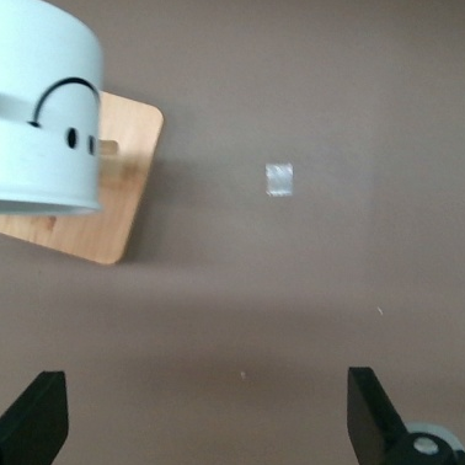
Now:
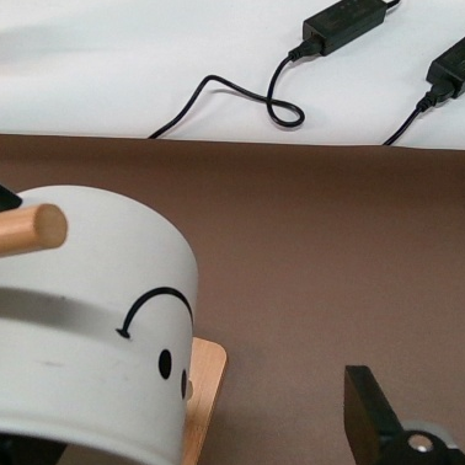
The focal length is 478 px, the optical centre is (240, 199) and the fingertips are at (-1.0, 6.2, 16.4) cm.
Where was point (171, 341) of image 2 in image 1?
[78, 119]
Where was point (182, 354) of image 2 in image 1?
[90, 128]
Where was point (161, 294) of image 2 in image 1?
[66, 84]
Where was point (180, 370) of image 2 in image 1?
[87, 141]
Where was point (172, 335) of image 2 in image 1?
[79, 114]
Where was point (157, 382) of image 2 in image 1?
[67, 153]
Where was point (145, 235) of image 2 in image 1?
[46, 31]
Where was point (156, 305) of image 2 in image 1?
[63, 93]
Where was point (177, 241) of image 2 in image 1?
[78, 33]
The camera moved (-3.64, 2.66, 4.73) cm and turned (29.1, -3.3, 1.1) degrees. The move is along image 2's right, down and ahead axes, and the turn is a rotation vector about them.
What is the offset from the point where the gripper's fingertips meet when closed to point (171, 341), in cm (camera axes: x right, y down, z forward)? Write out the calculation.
Match in image 1: (78, 119)
Lens distortion: small
With the camera's turn undone = (78, 119) rotated by (-29.1, 3.3, -1.1) degrees = (103, 372)
Parallax in x = 103 - 171 = -68 px
Pixels from centre = 103 - 240 = -137 px
Depth = (focal length · move right - pixels from centre · move ahead) / parallax = (478 · (-3.64) - (-137) · 4.73) / (-68) = (-1739.92 - (-648.01)) / (-68) = -1091.91 / (-68) = 16.1 cm
Right of the camera = (x - centre x) · depth / focal length = (171 - 240) · 16.1 / 478 = -2.3 cm
Down from the camera = (y - centre y) · depth / focal length = (341 - 199) · 16.1 / 478 = 4.8 cm
From the fingertips = (right, down, depth) - fingertips = (-2.3, 4.8, 16.1) - (-1.0, 6.2, 16.4) = (-1.3, -1.4, -0.3) cm
Between the fingers? maybe
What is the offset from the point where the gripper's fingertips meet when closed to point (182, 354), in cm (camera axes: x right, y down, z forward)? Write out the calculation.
Match in image 1: (90, 128)
Lens distortion: small
With the camera's turn undone = (90, 128) rotated by (-29.1, 3.3, -1.1) degrees = (114, 381)
Parallax in x = 114 - 182 = -68 px
Pixels from centre = 114 - 240 = -126 px
Depth = (focal length · move right - pixels from centre · move ahead) / parallax = (478 · (-3.64) - (-126) · 4.73) / (-68) = (-1739.92 - (-595.98)) / (-68) = -1143.94 / (-68) = 16.8 cm
Right of the camera = (x - centre x) · depth / focal length = (182 - 240) · 16.8 / 478 = -2.0 cm
Down from the camera = (y - centre y) · depth / focal length = (354 - 199) · 16.8 / 478 = 5.4 cm
From the fingertips = (right, down, depth) - fingertips = (-2.0, 5.4, 16.8) - (-1.0, 6.2, 16.4) = (-1.0, -0.8, 0.4) cm
Between the fingers? yes
